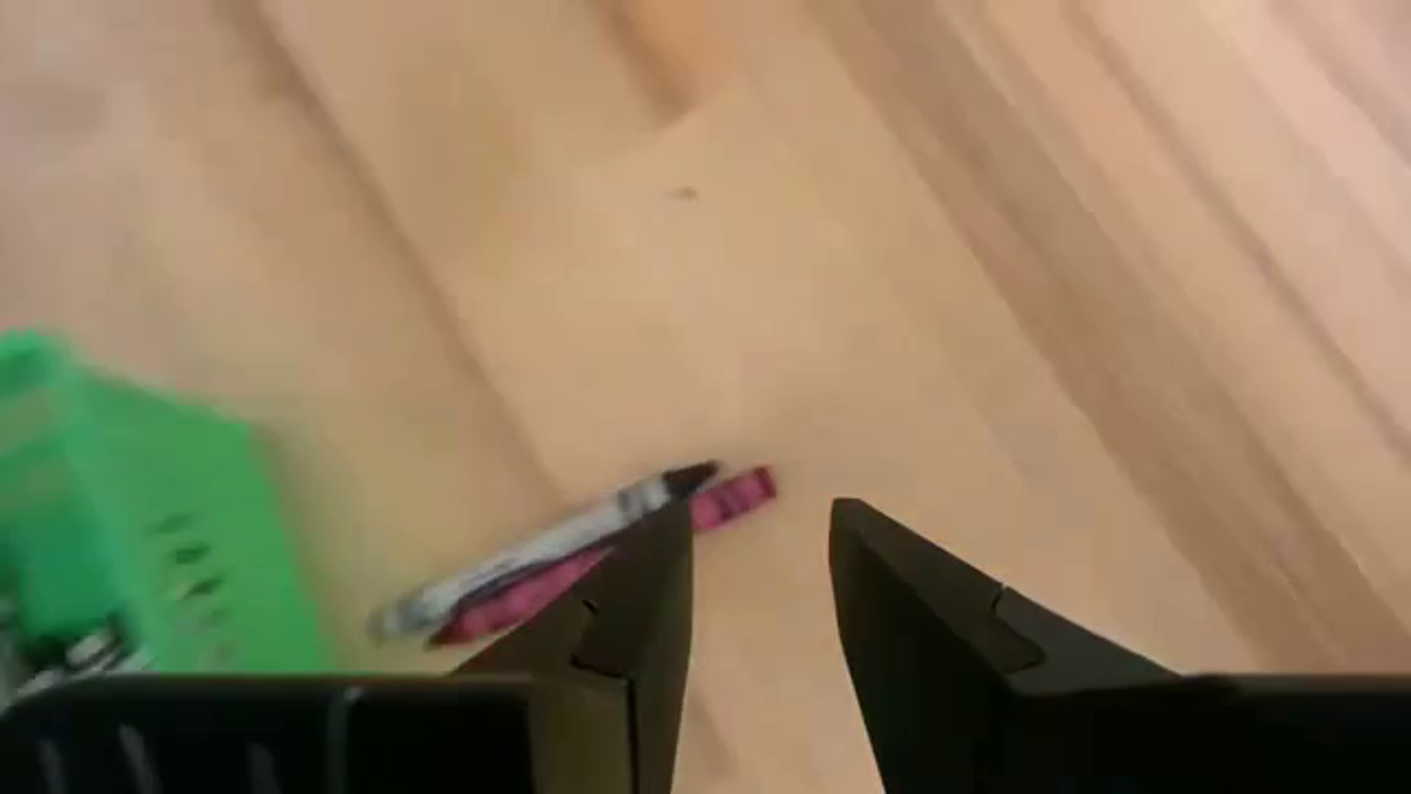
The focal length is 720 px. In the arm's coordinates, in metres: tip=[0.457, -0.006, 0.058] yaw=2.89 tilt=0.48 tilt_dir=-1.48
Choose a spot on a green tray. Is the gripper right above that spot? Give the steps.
Green tray: pixel (144, 541)
Spot straight below the gripper: (787, 503)
Gap right in the image ≈ -0.115 m
Gap up in the image ≈ -0.006 m
Image right, in the arm's axes = (cos(yaw), sin(yaw)) = (cos(2.89), sin(2.89)) = (-0.969, 0.249)
Image up, in the arm's axes = (-sin(yaw), cos(yaw)) = (-0.249, -0.969)
Move = gap right × image right + gap up × image up = -0.115 × (-0.969, 0.249) + (-0.006) × (-0.249, -0.969) = (0.113, -0.023) m
Goal = tip + move = (0.457, -0.006) + (0.113, -0.023) = (0.570, -0.029) m
Length of the move = √(0.113² + (-0.023)²) = 0.115 m
Lined up (within 0.02 m)? 0.115 ≥ 0.02, so no
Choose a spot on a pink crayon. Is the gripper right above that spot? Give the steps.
Pink crayon: pixel (746, 492)
Spot straight below the gripper: (787, 503)
Gap right in the image ≈ -0.009 m
Gap up in the image ≈ 0.003 m
Image right, in the arm's axes = (cos(yaw), sin(yaw)) = (cos(2.89), sin(2.89)) = (-0.969, 0.249)
Image up, in the arm's axes = (-sin(yaw), cos(yaw)) = (-0.249, -0.969)
Move = gap right × image right + gap up × image up = -0.009 × (-0.969, 0.249) + 0.003 × (-0.249, -0.969) = (0.008, -0.005) m
Goal = tip + move = (0.457, -0.006) + (0.008, -0.005) = (0.465, -0.011) m
Length of the move = √(0.008² + (-0.005)²) = 0.009 m
Lined up (within 0.02 m)? 0.009 < 0.02, so yes
